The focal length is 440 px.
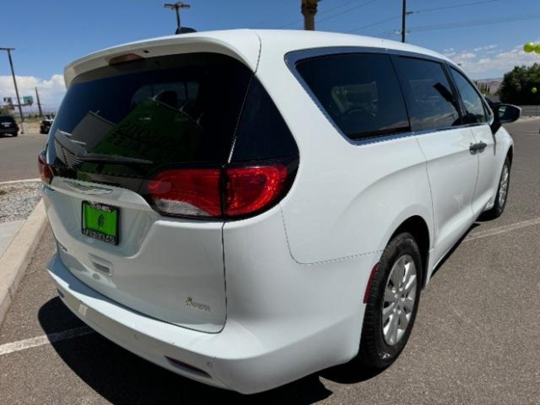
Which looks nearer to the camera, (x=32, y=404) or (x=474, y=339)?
(x=32, y=404)

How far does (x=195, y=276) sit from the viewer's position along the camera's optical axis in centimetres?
180

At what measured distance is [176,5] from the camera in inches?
1417

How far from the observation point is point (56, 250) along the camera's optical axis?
2766mm

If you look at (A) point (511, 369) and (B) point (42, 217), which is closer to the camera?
(A) point (511, 369)

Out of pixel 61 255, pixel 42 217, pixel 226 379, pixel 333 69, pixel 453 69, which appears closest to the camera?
pixel 226 379

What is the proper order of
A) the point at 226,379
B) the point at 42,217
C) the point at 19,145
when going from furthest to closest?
1. the point at 19,145
2. the point at 42,217
3. the point at 226,379

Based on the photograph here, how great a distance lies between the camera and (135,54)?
209 cm

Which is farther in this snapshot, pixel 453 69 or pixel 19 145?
pixel 19 145

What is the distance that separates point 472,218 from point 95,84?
10.3 feet

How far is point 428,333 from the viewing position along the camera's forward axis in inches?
115

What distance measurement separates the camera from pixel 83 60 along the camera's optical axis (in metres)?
2.42

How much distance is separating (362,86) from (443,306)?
1.80 meters

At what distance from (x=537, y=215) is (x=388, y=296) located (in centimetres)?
400

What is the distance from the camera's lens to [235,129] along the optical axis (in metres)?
1.74

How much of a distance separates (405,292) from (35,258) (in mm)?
3729

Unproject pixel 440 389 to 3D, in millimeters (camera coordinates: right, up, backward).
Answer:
(907, -995, -2363)

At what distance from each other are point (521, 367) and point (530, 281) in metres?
1.33

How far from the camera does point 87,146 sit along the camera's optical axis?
85.7 inches

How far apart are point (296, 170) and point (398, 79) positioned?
52.2 inches

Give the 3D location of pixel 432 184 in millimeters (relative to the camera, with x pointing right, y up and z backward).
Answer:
(997, 112, -2725)

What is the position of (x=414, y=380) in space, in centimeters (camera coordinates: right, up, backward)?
(80, -98, -244)

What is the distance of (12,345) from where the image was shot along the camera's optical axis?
9.73ft
